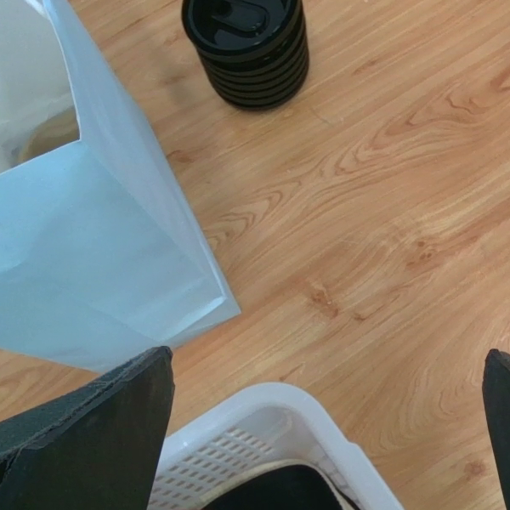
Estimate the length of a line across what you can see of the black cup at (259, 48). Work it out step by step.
True span ≈ 8.9 cm
Endpoints: (195, 48), (307, 48)
Span in pixels = 307 − 195 = 112 px
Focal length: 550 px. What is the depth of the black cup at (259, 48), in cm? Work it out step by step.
Depth = focal length × true span / span in pixels = 550 × 8.9 / 112 = 43.7 cm
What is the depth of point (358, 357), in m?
0.431
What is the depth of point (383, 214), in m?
0.457
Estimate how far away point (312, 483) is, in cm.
38.0
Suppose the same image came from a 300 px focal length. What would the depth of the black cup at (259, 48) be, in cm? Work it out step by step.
Depth = focal length × true span / span in pixels = 300 × 8.9 / 112 = 23.8 cm
